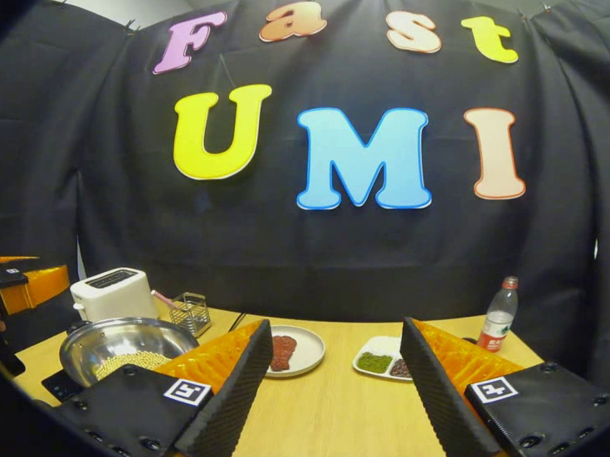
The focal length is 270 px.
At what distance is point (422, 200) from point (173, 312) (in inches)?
28.54

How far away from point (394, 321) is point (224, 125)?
82.4 cm

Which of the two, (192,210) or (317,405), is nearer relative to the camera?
(317,405)

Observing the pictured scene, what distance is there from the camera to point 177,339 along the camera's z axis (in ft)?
1.32

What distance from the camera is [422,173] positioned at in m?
0.64

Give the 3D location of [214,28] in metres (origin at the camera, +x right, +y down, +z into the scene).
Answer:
(-0.395, -0.873, 0.718)

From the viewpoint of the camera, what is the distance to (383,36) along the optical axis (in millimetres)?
627

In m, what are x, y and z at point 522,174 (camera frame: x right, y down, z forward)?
(0.633, -0.172, 0.575)

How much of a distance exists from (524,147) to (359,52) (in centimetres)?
61.4

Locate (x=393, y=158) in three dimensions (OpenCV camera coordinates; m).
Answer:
(0.231, -0.210, 0.648)

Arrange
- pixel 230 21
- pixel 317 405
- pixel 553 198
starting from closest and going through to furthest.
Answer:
pixel 317 405, pixel 553 198, pixel 230 21

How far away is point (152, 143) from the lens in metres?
0.76

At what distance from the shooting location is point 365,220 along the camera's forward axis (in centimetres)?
68.1

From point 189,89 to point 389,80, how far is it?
2.159 feet

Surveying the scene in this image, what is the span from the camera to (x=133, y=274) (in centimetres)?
57.7

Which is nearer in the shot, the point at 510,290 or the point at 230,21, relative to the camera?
the point at 510,290

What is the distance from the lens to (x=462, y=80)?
1.934ft

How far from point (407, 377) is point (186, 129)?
947 mm

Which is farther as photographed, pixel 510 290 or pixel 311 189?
pixel 311 189

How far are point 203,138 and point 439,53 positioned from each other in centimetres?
81.8

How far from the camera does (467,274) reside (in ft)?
2.08

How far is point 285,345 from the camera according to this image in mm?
545

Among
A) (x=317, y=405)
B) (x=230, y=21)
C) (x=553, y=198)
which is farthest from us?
(x=230, y=21)
